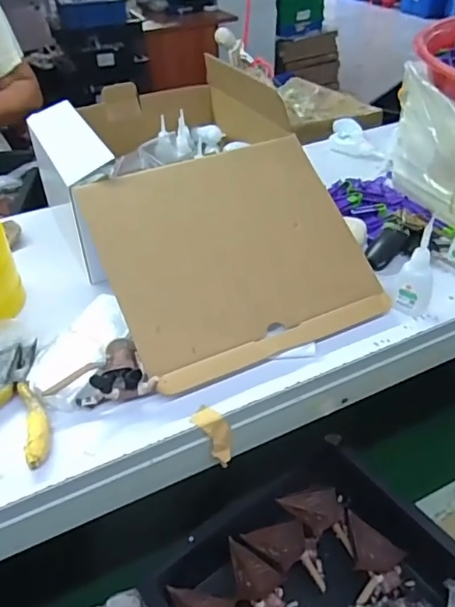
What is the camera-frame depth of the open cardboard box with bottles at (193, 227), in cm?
55.0
